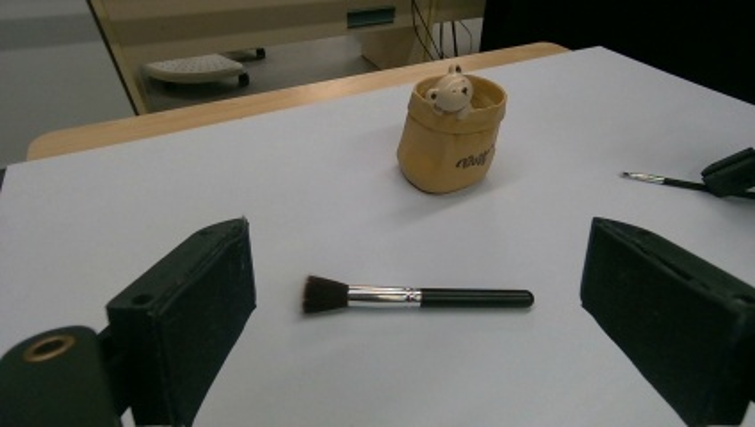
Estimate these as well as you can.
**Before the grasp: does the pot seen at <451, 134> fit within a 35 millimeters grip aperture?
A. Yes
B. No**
B

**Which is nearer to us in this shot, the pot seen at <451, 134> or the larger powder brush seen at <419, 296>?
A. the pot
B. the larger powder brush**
B

